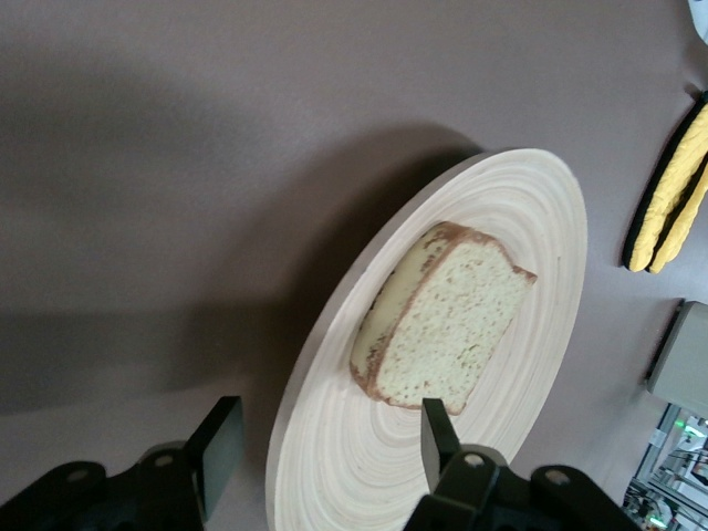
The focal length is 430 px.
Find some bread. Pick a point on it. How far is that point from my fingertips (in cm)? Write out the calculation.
Where the fingertips would meet: pixel (330, 432), depth ≈ 16.4 cm
Bread: pixel (443, 325), depth ≈ 23.9 cm
Ahead = object depth − fingertip depth = 23.9 − 16.4 = 7.5 cm
Right of the fingertips ≈ 5.8 cm
Down from the fingertips ≈ -3.1 cm
Straight-line distance = √(ahead² + right² + down²) = √(7.5² + 5.8² + (-3.1)²) = 10.0 cm
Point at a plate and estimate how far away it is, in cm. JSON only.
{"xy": [520, 221], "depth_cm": 28.8}
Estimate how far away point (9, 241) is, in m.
0.128
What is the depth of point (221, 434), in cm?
13.4
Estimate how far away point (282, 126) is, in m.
0.177
